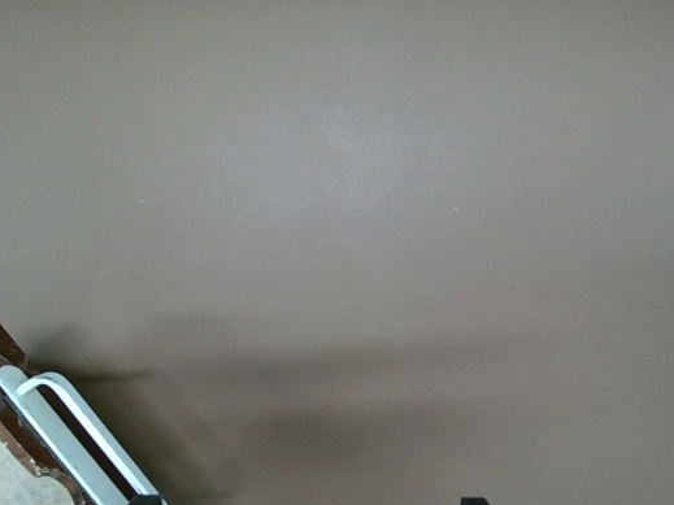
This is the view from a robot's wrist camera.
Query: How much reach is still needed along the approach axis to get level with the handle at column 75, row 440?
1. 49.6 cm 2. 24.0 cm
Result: 2. 24.0 cm
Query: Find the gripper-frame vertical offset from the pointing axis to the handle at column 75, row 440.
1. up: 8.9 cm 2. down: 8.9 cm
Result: 2. down: 8.9 cm
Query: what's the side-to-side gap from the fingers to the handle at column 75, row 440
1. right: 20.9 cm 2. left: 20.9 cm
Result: 2. left: 20.9 cm
